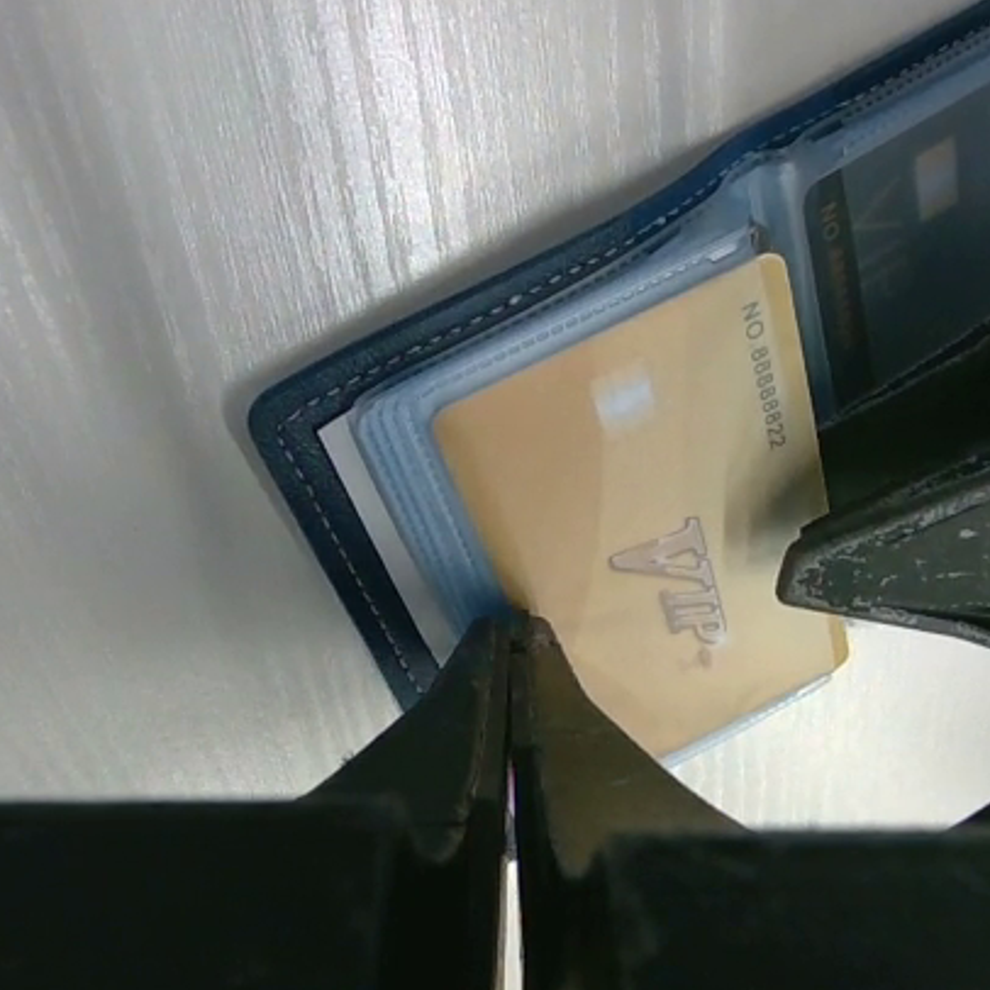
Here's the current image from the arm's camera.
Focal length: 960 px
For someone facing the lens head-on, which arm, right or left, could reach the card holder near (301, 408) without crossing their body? right
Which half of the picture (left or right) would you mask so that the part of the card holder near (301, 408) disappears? left
